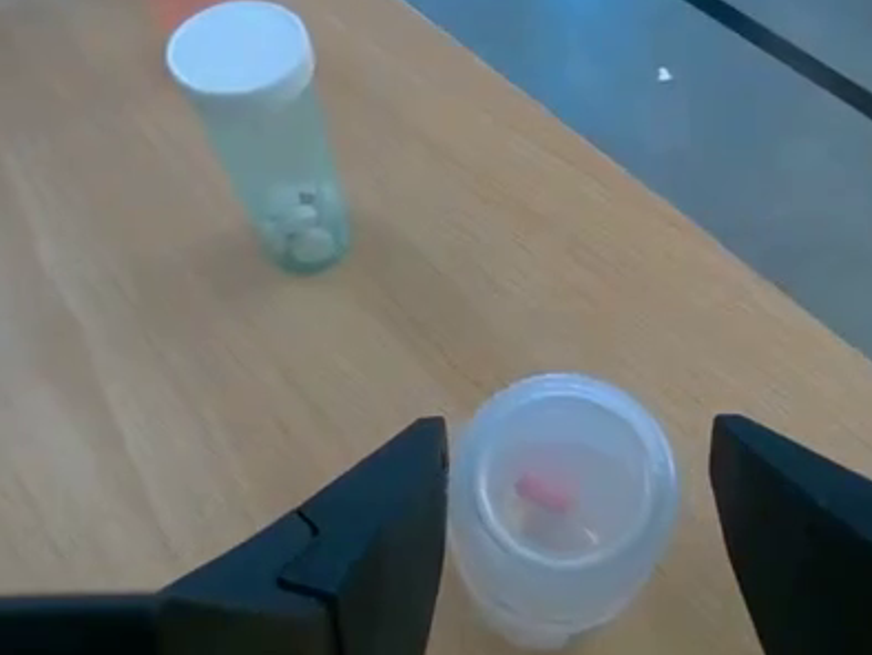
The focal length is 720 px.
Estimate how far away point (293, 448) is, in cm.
15.5
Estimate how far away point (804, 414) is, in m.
0.164
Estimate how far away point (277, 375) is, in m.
0.163
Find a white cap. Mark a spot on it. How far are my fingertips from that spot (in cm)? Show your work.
Where the fingertips would meet: at (594, 445), depth: about 10.9 cm
White cap: at (240, 45), depth: about 13.2 cm
Ahead = object depth - fingertip depth = 13.2 - 10.9 = 2.3 cm
Right of the fingertips: about -6.3 cm
Down from the fingertips: about -7.0 cm
Total distance = sqrt(ahead^2 + right^2 + down^2) = sqrt(2.3^2 + (-6.3)^2 + (-7.0)^2) = 9.7 cm
